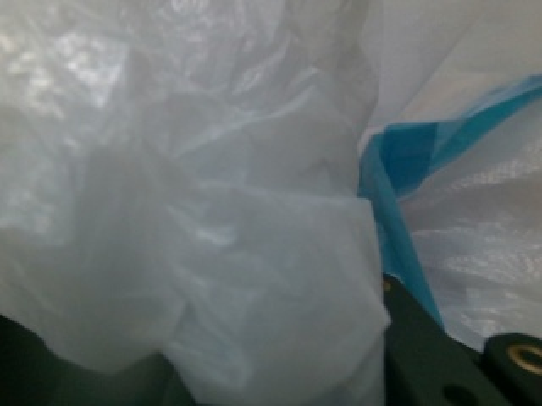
Q: Can you tell how far the spot at (253, 252) is from the camera? A rough figure will do. Answer in a sentence.
A: The spot at (253, 252) has a depth from the camera of 6 cm.
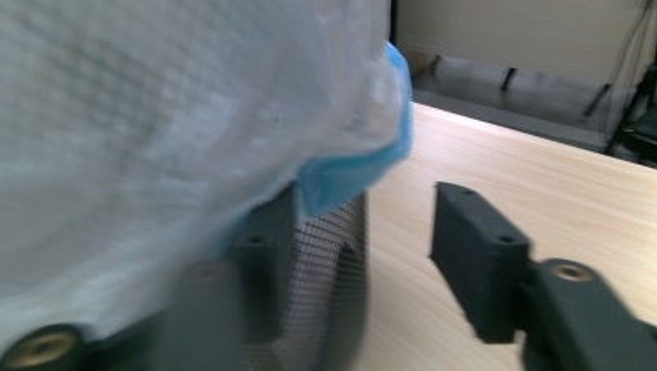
Q: Can you tell how far the spot at (416, 263) is from the camera? A rough figure will do. Answer in a sentence.
A: The spot at (416, 263) has a depth from the camera of 29 cm.
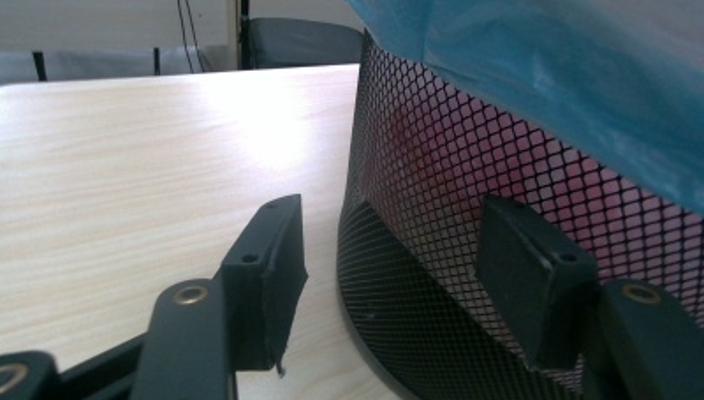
Q: Can you tell how far the spot at (562, 113) is from the camera? A rough figure will do. Answer in a sentence.
A: The spot at (562, 113) has a depth from the camera of 8 cm.
